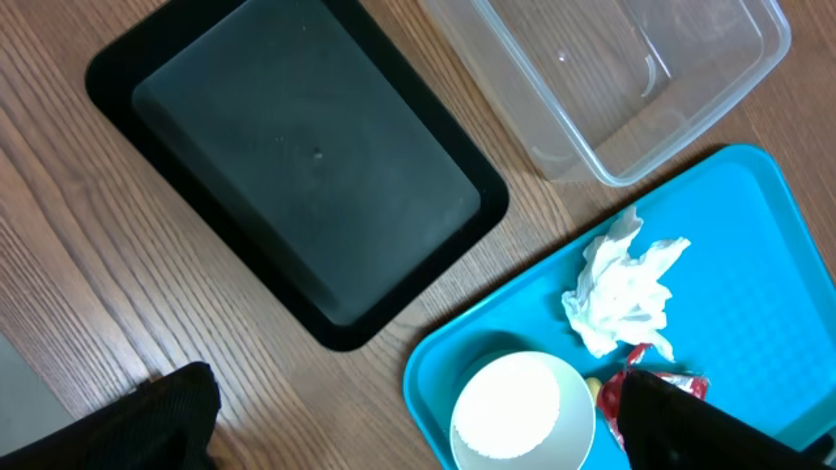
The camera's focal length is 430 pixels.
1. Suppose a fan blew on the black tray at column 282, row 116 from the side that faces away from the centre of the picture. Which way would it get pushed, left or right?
right
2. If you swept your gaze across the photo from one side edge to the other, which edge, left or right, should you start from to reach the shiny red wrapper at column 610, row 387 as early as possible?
right
